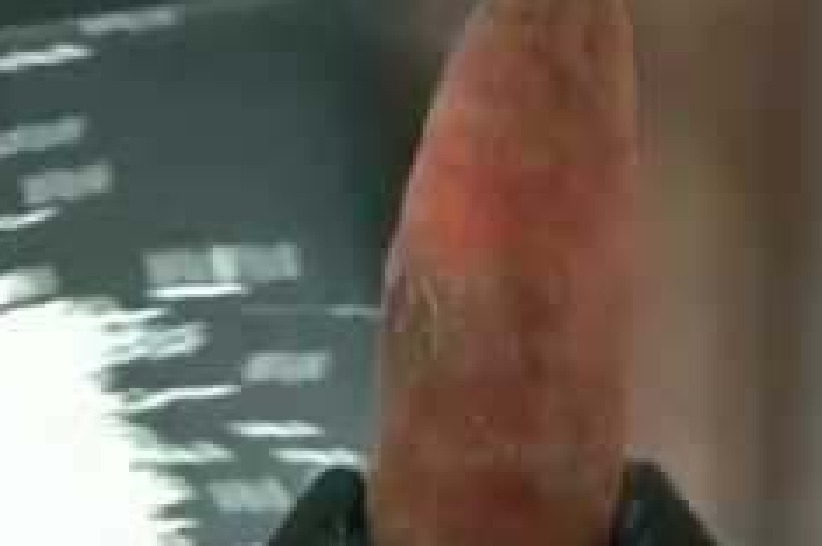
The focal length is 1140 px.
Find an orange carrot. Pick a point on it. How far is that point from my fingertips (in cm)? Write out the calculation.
Where the fingertips would meet: pixel (464, 526), depth ≈ 9.5 cm
Orange carrot: pixel (491, 495), depth ≈ 7.7 cm
Ahead = object depth - fingertip depth = 7.7 - 9.5 = -1.8 cm
Right of the fingertips ≈ 0.2 cm
Down from the fingertips ≈ -0.9 cm
Total distance = √(ahead² + right² + down²) = √((-1.8)² + 0.2² + (-0.9)²) = 2.0 cm
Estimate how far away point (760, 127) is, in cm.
20.6
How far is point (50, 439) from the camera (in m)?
0.21
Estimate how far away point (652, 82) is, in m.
0.21
